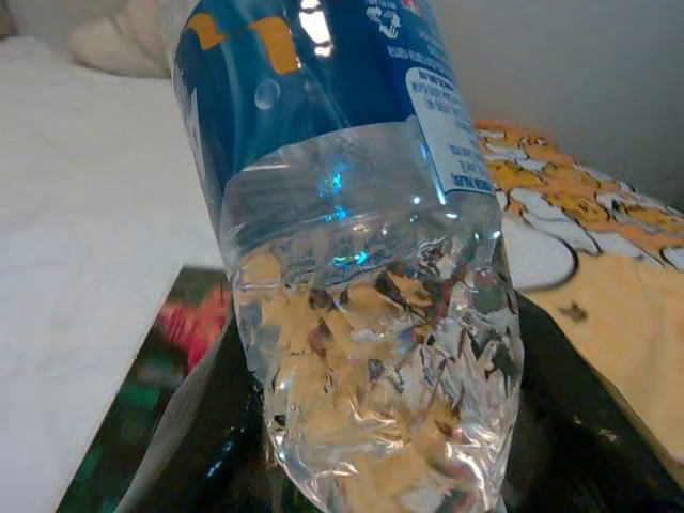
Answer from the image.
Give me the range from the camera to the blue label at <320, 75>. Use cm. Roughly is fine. Approximately 7 centimeters.
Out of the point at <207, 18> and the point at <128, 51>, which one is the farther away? The point at <128, 51>.
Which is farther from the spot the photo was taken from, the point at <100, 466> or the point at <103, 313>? The point at <103, 313>.
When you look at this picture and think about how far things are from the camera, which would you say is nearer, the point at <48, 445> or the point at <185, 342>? The point at <48, 445>.
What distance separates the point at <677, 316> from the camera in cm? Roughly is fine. Approximately 34 centimeters.
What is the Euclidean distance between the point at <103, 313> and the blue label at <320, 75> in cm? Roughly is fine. Approximately 30 centimeters.
